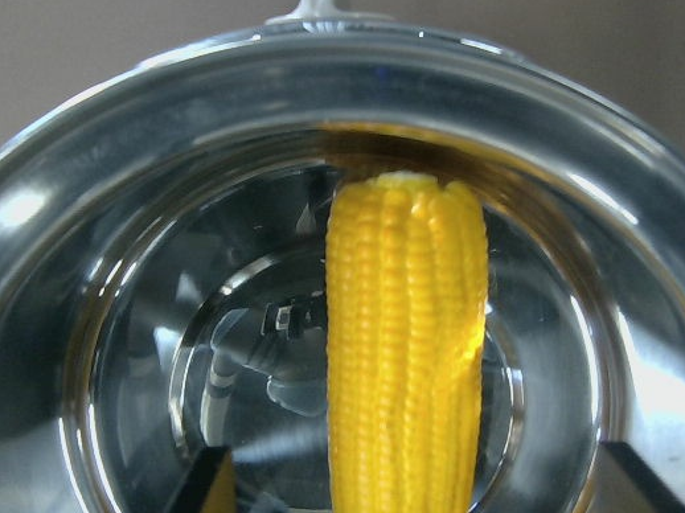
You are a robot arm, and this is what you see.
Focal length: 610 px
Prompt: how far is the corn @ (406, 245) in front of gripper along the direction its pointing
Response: 2.4 cm ahead.

